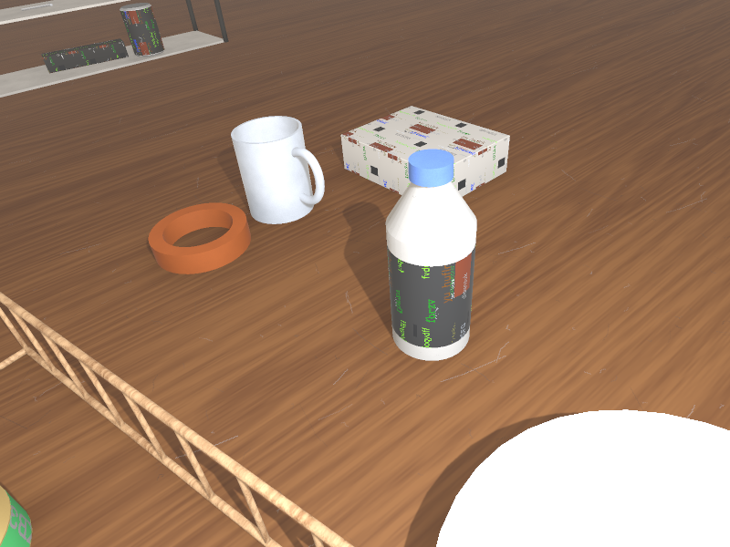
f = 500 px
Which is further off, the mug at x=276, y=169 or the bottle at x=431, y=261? the mug
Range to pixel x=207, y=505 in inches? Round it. about 13 inches
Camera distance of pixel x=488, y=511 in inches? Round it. about 11 inches
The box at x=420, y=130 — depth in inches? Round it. about 26 inches
